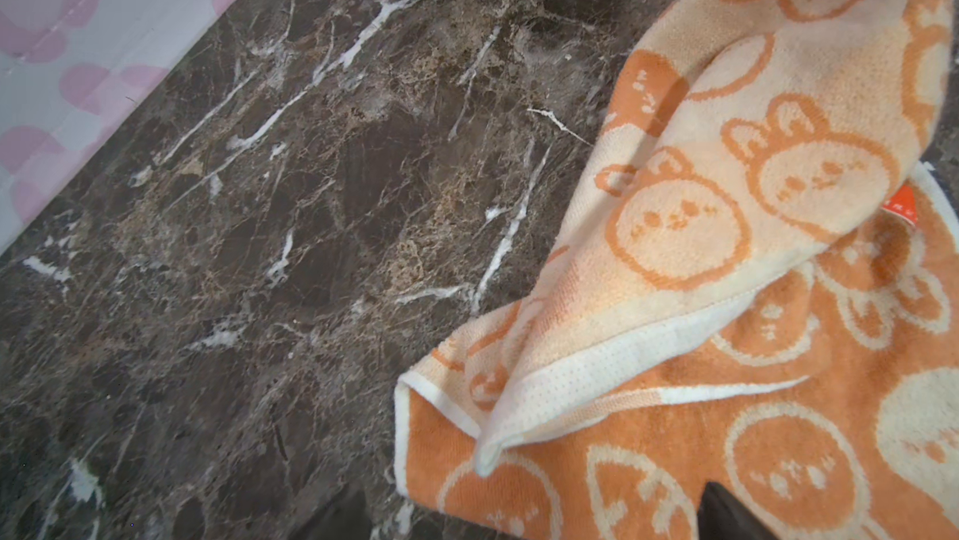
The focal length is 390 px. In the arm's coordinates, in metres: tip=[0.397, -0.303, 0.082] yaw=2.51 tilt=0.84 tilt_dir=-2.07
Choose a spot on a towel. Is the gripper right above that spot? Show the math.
Towel: pixel (769, 297)
Where the gripper would land: (547, 480)
Offset right in the picture ≈ 0.088 m
Offset up in the picture ≈ 0.062 m
Picture right, in the arm's axes = (cos(yaw), sin(yaw)) = (cos(2.51), sin(2.51)) = (-0.807, 0.590)
Picture up, in the arm's axes = (-sin(yaw), cos(yaw)) = (-0.590, -0.807)
Move = offset right · picture right + offset up · picture up = 0.088 · (-0.807, 0.590) + 0.062 · (-0.590, -0.807) = (-0.108, 0.002) m
Target = tip + move = (0.397, -0.303) + (-0.108, 0.002) = (0.289, -0.301) m
Distance to move = √((-0.108)² + 0.002²) = 0.108 m
Lined up (within 0.02 m)? 0.108 ≥ 0.02, so no
